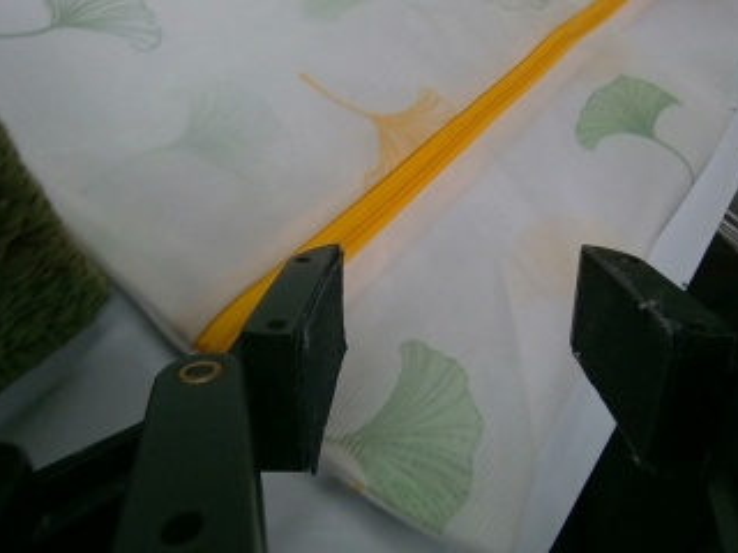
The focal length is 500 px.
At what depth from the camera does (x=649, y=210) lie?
191mm

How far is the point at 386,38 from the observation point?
203 millimetres

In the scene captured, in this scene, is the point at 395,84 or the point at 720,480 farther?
the point at 395,84

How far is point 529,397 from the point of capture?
0.483 feet

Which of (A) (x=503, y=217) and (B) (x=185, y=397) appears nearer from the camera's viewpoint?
(B) (x=185, y=397)

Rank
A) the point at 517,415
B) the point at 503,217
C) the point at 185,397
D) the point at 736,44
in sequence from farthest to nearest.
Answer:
the point at 736,44 > the point at 503,217 > the point at 517,415 > the point at 185,397

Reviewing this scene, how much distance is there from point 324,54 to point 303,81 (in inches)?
0.70

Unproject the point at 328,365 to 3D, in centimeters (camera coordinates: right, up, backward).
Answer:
(-0.7, -1.6, -9.4)

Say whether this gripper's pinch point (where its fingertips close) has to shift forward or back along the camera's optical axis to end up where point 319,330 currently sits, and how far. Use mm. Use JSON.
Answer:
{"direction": "back", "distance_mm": 25}

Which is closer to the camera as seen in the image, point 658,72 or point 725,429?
point 725,429

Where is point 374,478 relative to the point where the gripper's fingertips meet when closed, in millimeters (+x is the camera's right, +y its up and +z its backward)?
(-18, -50, -19)

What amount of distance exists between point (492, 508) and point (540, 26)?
210 millimetres

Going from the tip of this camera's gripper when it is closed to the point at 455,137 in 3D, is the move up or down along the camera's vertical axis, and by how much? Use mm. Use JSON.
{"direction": "up", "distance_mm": 54}

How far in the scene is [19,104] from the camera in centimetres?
15.8

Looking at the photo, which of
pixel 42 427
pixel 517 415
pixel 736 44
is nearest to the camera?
pixel 42 427

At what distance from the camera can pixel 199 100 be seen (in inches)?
6.73

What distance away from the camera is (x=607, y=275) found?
0.290 feet

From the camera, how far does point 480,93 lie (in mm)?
199

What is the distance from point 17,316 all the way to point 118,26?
119mm

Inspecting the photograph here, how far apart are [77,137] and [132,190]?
25mm

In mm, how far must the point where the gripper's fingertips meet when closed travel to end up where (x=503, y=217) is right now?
73

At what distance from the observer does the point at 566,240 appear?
0.175 metres

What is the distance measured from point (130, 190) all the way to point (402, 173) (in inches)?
3.33

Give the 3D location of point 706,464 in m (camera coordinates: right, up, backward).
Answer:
(0.051, -0.028, -0.071)

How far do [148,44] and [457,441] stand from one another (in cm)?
16.5

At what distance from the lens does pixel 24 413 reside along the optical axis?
12.1 centimetres

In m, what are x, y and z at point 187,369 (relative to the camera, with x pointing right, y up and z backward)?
(-0.025, -0.013, -0.072)
